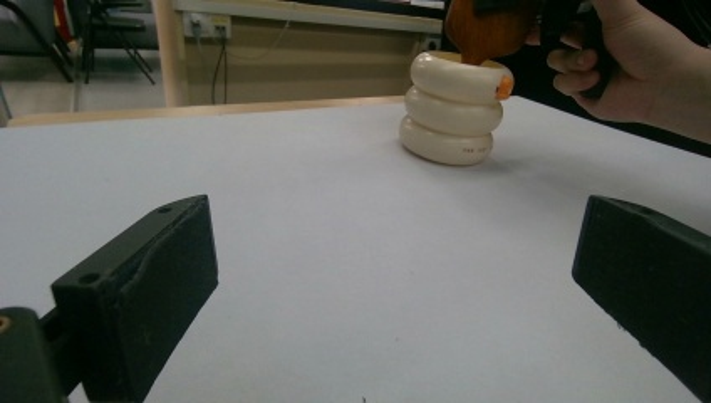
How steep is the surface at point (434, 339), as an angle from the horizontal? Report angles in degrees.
0

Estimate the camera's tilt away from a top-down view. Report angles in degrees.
59

